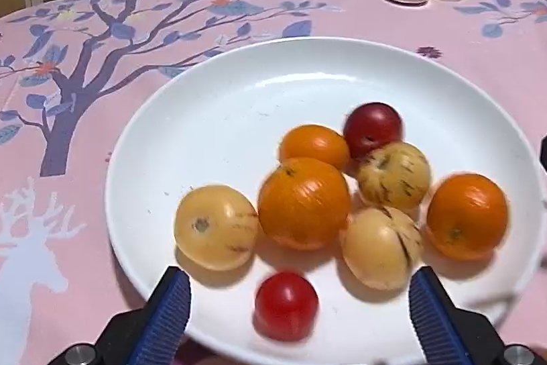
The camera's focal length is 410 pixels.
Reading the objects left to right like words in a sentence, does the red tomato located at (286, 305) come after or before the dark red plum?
Before
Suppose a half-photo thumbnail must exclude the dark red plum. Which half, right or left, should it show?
Left
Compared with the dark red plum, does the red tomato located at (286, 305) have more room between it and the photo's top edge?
Yes
